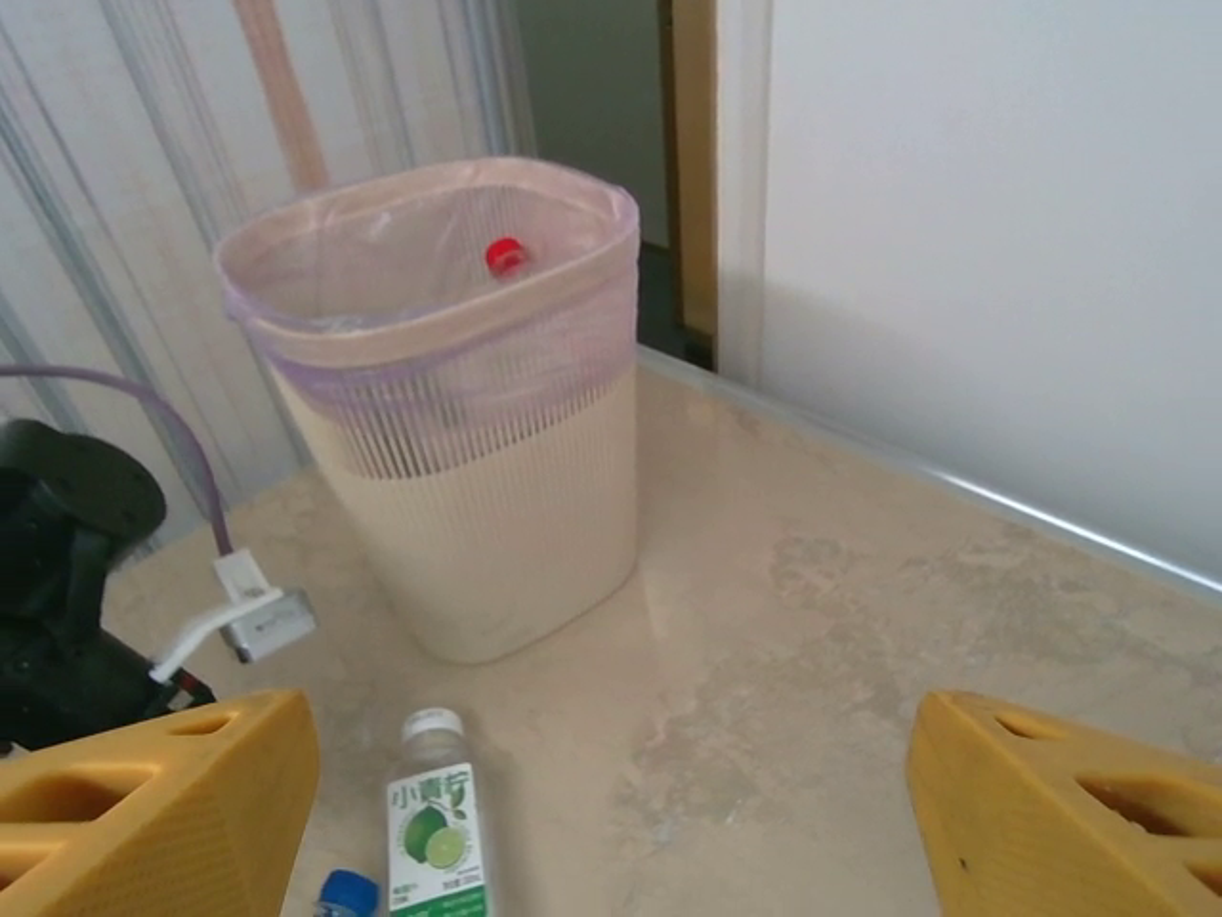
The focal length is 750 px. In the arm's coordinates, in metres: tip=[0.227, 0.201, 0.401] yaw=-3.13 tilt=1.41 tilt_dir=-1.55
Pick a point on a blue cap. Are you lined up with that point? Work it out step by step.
Blue cap: pixel (346, 889)
Spot straight below the gripper: below the image
Gap right in the image ≈ -0.180 m
Gap up in the image ≈ 0.137 m
Image right, in the arm's axes = (cos(yaw), sin(yaw)) = (cos(-3.13), sin(-3.13)) = (-1.000, -0.012)
Image up, in the arm's axes = (-sin(yaw), cos(yaw)) = (0.012, -1.000)
Move = gap right · image right + gap up · image up = -0.180 · (-1.000, -0.012) + 0.137 · (0.012, -1.000) = (0.182, -0.135) m
Target = tip + move = (0.227, 0.201) + (0.182, -0.135) = (0.409, 0.066) m
Length of the move = √(0.182² + (-0.135)²) = 0.227 m
Lined up (within 0.02 m)? 0.227 ≥ 0.02, so no
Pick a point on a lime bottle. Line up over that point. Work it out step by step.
Lime bottle: pixel (440, 845)
Spot straight below the gripper: below the image
Gap right in the image ≈ -0.130 m
Gap up in the image ≈ 0.159 m
Image right, in the arm's axes = (cos(yaw), sin(yaw)) = (cos(-3.13), sin(-3.13)) = (-1.000, -0.012)
Image up, in the arm's axes = (-sin(yaw), cos(yaw)) = (0.012, -1.000)
Move = gap right · image right + gap up · image up = -0.130 · (-1.000, -0.012) + 0.159 · (0.012, -1.000) = (0.132, -0.157) m
Target = tip + move = (0.227, 0.201) + (0.132, -0.157) = (0.359, 0.044) m
Length of the move = √(0.132² + (-0.157)²) = 0.205 m
Lined up already (within 0.02 m)? 0.205 ≥ 0.02, so no
